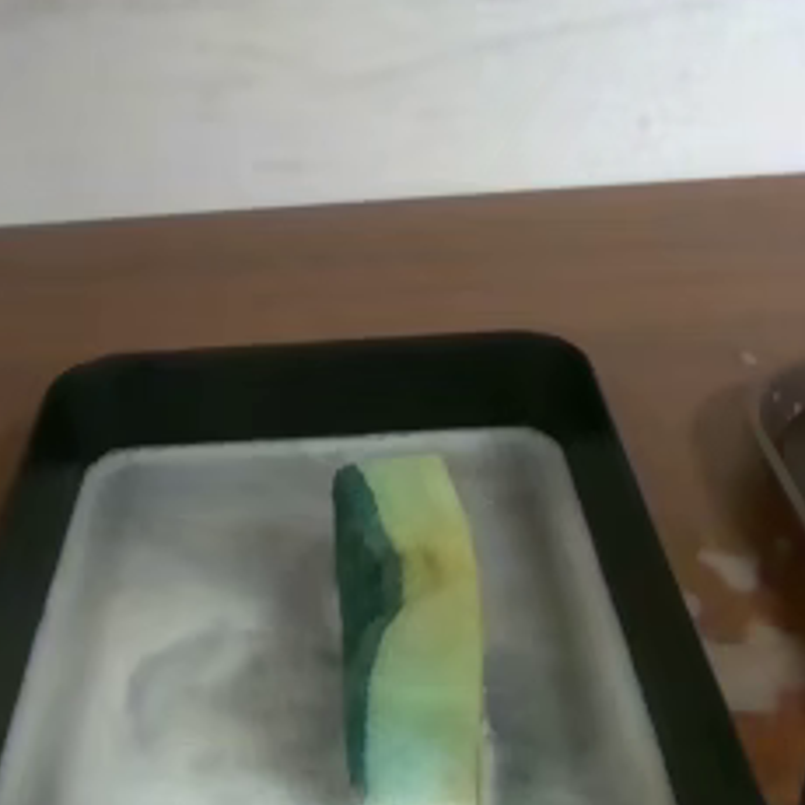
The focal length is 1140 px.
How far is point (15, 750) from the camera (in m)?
0.308
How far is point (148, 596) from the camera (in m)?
0.357
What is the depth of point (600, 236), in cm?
55.4
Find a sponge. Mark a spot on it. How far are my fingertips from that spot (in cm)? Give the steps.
Where the fingertips would meet: pixel (243, 765), depth ≈ 9.5 cm
Sponge: pixel (411, 617), depth ≈ 27.3 cm
Ahead = object depth - fingertip depth = 27.3 - 9.5 = 17.8 cm
Right of the fingertips ≈ 3.9 cm
Down from the fingertips ≈ 2.7 cm
Straight-line distance = √(ahead² + right² + down²) = √(17.8² + 3.9² + 2.7²) = 18.4 cm
